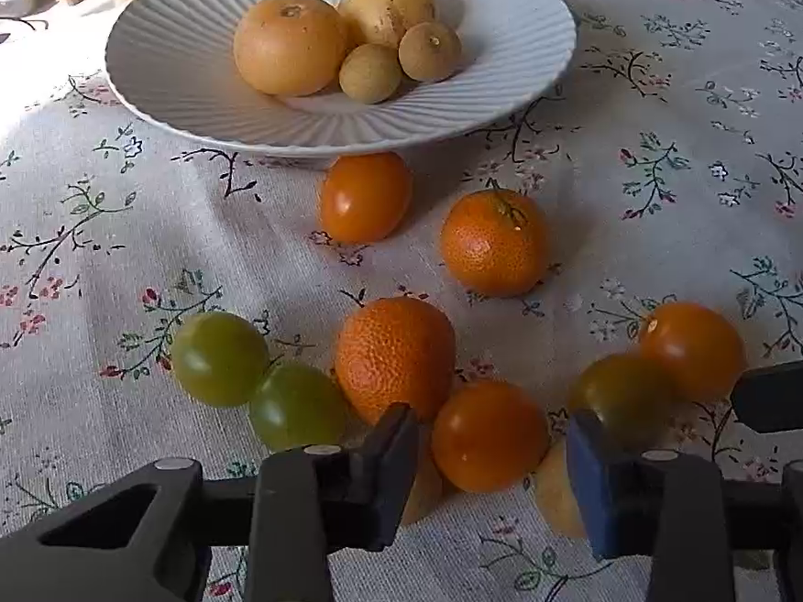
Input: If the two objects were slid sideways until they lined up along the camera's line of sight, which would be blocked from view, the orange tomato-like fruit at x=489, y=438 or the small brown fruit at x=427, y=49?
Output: The small brown fruit
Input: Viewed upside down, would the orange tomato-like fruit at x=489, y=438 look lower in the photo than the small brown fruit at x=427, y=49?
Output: No
